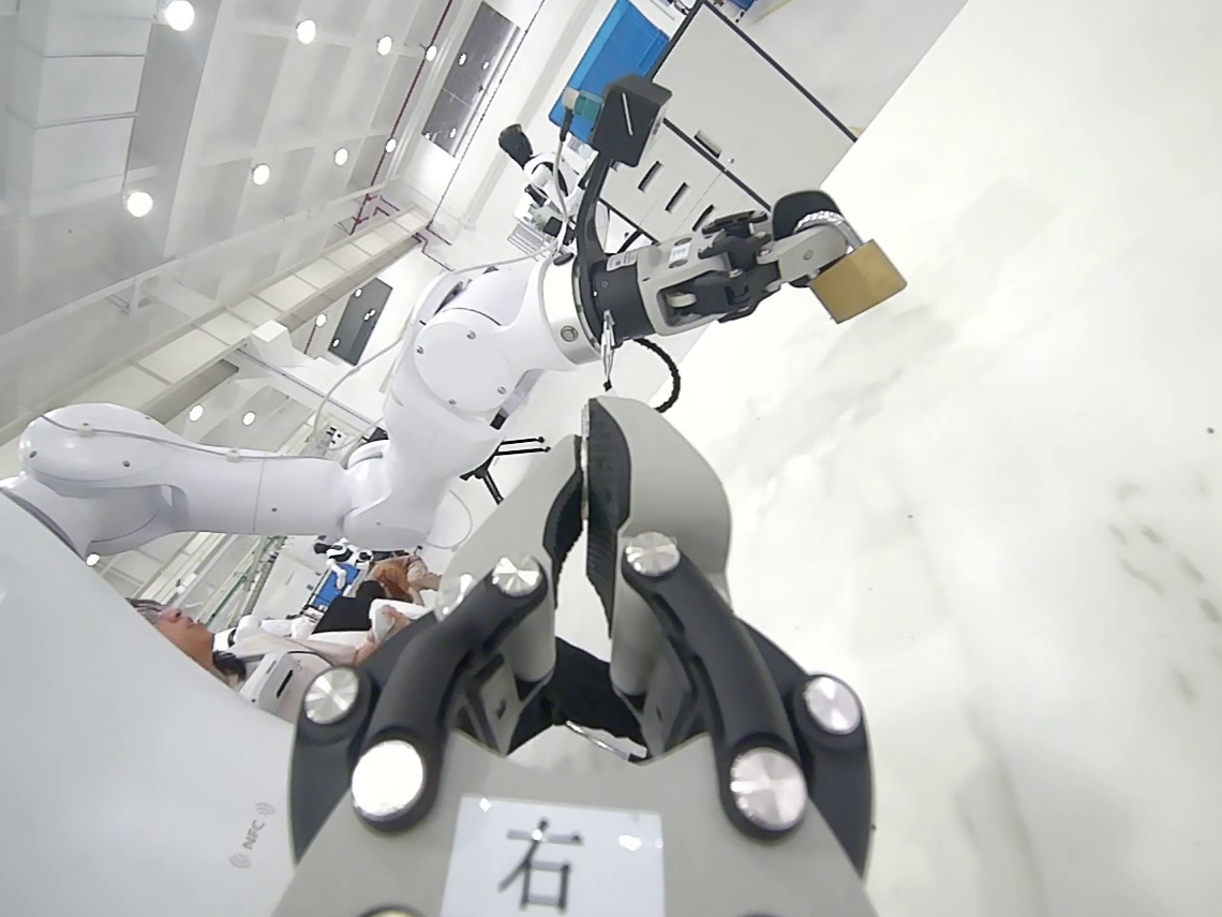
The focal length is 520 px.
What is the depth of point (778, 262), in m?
0.28
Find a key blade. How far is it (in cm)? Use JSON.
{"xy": [606, 353], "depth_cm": 33.6}
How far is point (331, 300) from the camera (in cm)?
548.5
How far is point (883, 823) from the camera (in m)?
0.18
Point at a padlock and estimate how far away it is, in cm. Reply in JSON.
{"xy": [859, 282], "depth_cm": 28.3}
